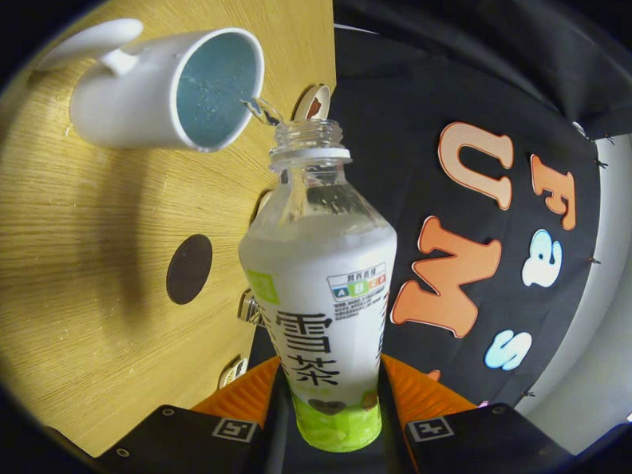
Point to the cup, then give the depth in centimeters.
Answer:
(168, 90), 6.9 centimeters

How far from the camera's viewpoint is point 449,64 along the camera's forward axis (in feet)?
2.546

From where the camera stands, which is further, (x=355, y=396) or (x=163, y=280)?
(x=163, y=280)

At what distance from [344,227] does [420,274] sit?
0.712 metres

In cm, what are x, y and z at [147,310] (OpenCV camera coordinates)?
(-20.3, 9.7, 25.3)

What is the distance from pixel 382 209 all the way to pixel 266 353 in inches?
24.42

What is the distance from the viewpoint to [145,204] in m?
0.225

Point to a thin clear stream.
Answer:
(258, 108)

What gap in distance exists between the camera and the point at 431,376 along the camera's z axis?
0.701m

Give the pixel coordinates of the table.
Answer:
[80,270]

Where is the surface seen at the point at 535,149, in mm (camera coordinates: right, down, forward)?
(905, -440, 743)

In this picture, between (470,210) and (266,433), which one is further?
(470,210)

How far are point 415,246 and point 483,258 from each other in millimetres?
252

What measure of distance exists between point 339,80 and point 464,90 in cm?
50.4

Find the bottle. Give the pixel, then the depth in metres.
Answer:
(324,286), 0.078 metres

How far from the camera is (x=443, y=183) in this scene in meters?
0.742

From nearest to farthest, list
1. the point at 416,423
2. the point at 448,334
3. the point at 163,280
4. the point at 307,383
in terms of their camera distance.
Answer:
the point at 416,423 < the point at 307,383 < the point at 163,280 < the point at 448,334

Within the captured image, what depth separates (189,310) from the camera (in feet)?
1.164

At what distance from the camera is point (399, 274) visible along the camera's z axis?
0.719 m

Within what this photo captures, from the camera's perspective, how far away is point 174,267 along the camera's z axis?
0.979 ft

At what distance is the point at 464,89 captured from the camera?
767 mm

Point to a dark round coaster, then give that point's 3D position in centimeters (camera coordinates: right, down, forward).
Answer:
[189, 269], at (-17.9, 5.0, 33.6)
